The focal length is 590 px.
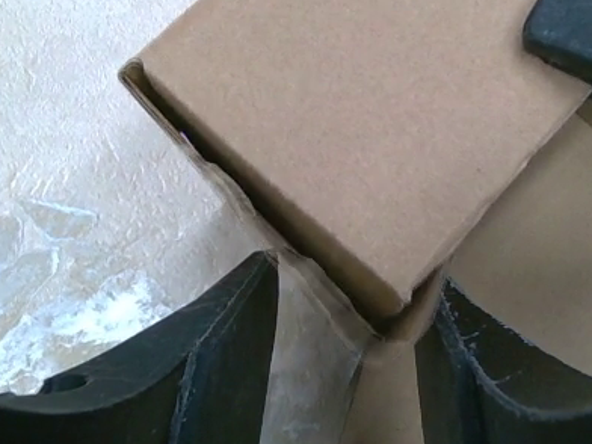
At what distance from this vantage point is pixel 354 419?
0.576 feet

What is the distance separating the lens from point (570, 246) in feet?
0.62

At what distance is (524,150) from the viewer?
0.295ft

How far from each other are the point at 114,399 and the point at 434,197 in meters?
0.05

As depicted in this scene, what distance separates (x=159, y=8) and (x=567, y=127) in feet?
0.51

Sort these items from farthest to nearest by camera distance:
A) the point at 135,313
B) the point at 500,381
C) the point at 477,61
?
1. the point at 135,313
2. the point at 477,61
3. the point at 500,381

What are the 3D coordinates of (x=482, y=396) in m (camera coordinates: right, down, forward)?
(0.022, 0.020, 0.068)

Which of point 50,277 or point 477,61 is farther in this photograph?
point 50,277

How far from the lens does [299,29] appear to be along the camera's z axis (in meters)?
0.10

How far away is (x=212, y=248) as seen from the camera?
0.617ft

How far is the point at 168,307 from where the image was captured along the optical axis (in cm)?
18.2

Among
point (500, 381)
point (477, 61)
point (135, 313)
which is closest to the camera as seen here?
point (500, 381)

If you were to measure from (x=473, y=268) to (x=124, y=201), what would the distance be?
11.2 centimetres

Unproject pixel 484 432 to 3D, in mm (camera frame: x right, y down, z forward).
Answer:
(20, 22, 61)

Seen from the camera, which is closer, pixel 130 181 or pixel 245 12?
pixel 245 12

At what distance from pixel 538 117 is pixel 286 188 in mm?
42

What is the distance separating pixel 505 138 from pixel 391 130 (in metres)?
0.02

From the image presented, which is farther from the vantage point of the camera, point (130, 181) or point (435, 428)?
point (130, 181)

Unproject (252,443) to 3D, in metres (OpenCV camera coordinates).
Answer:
(-0.008, 0.044, 0.124)

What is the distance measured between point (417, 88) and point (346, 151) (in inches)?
0.63

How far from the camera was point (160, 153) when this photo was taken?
0.644 ft

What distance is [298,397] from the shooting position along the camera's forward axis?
0.580ft

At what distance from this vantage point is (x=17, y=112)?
19.7 cm
